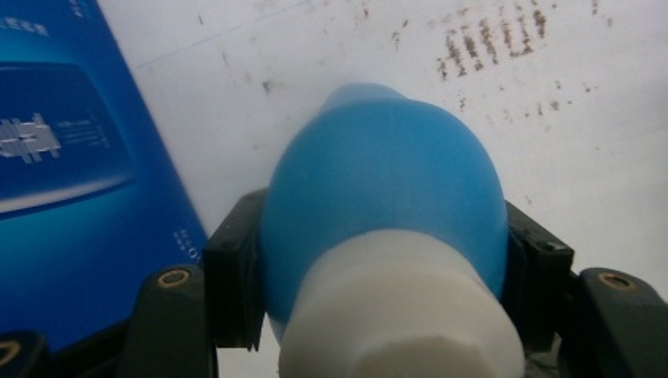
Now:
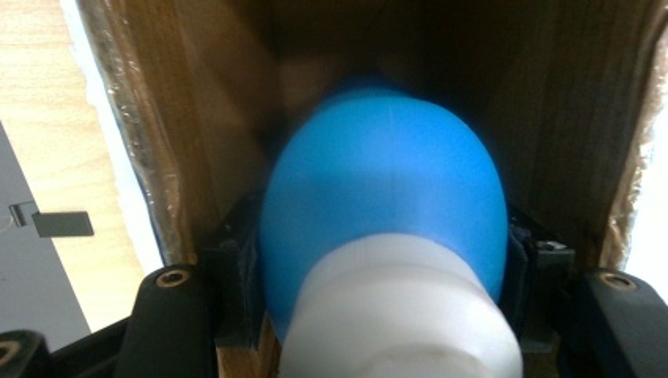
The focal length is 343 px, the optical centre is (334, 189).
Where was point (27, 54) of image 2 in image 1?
out of view
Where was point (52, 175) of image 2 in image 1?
out of view
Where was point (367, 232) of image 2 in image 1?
moved
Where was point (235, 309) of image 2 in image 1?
on the gripper
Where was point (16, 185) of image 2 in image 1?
out of view
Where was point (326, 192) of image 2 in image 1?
moved
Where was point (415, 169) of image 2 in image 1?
moved
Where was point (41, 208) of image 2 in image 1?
out of view
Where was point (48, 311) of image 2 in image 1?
out of view
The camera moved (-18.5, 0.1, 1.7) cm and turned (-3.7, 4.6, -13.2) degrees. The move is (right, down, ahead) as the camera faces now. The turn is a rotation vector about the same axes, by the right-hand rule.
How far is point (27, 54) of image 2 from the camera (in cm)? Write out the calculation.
Same point in image 1: out of view, so can't triangulate
Estimated depth ≈ 22.7 cm
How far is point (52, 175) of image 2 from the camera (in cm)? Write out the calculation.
Same point in image 1: out of view, so can't triangulate
Estimated depth ≈ 25.9 cm
